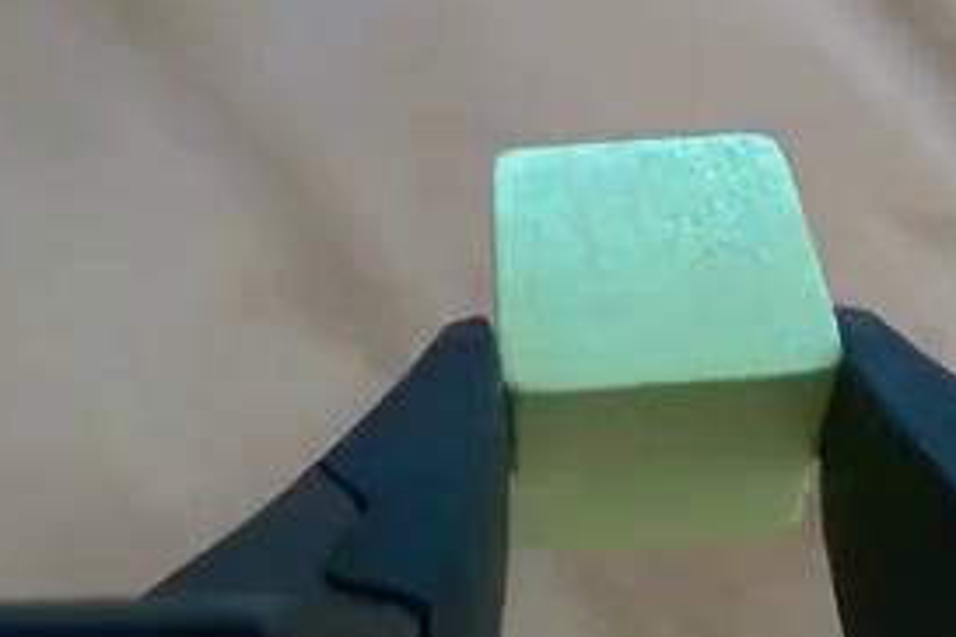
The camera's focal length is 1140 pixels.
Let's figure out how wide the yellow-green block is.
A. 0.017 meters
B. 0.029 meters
B
